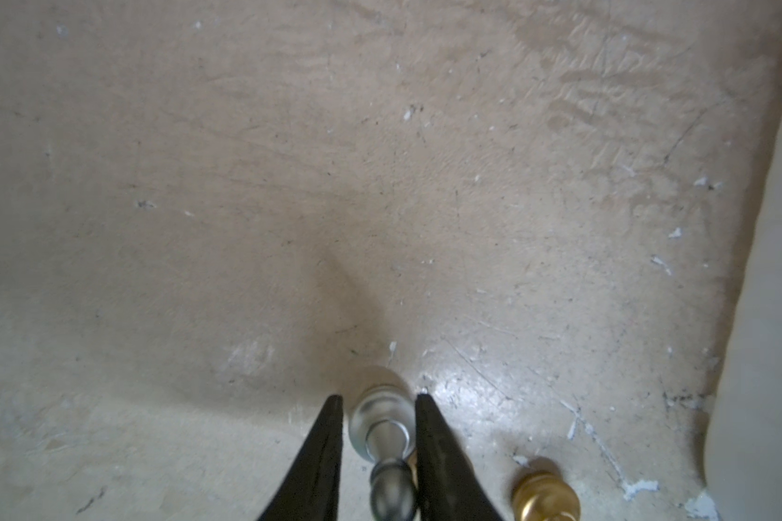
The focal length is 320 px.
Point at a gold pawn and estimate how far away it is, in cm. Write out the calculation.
Position in the image: (543, 500)
Edge pixels: (512, 496), (576, 496)
Apparent span = 576 - 512 = 64 px
Physical span ≈ 2.3 cm
Distance from the camera = focal length · physical span / apparent span = 320 · 2.3 / 64 = 11.5 cm
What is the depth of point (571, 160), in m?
0.113
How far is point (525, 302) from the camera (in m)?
0.117
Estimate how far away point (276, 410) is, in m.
0.113
